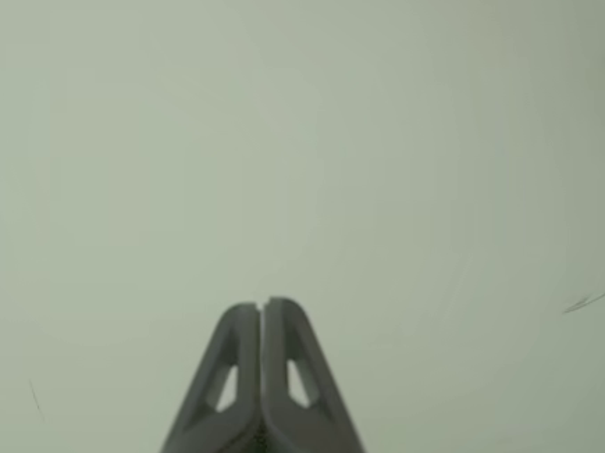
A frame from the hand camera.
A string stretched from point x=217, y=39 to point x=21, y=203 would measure 27 centimetres.
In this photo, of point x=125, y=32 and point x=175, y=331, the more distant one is point x=175, y=331.
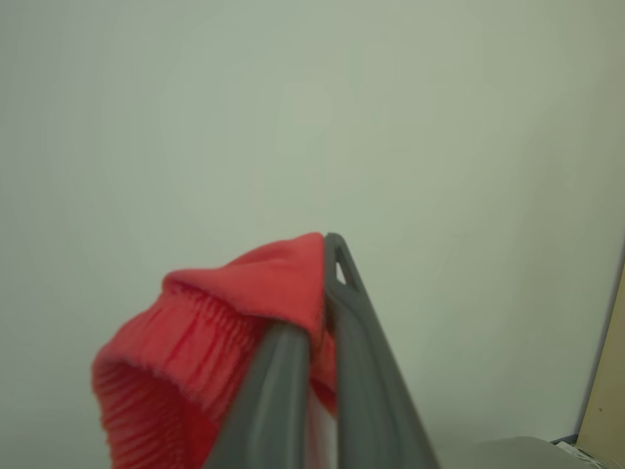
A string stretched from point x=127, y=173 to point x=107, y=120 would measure 10 centimetres.
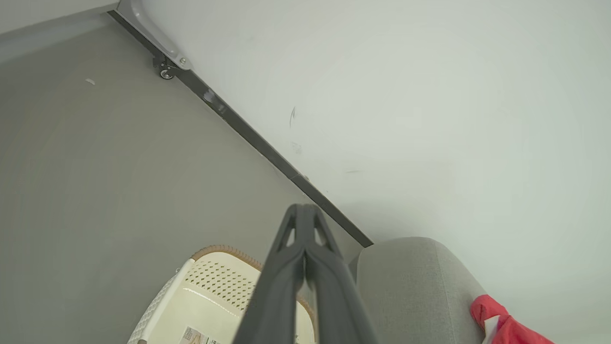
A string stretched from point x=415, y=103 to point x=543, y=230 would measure 66 centimetres.
